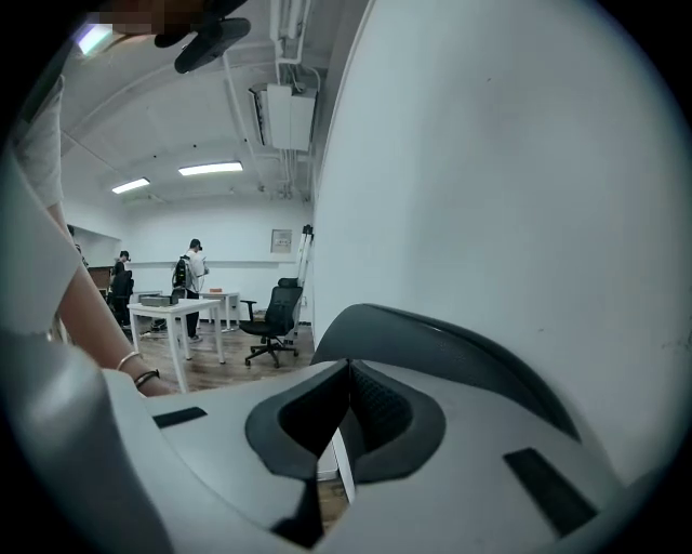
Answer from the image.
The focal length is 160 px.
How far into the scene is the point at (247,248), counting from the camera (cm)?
Around 368.4 centimeters
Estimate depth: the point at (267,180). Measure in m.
Around 3.138 meters
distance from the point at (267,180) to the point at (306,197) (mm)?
Around 1096 millimeters
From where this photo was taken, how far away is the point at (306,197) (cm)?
Around 395.4 centimeters
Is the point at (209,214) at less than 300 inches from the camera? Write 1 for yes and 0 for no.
1
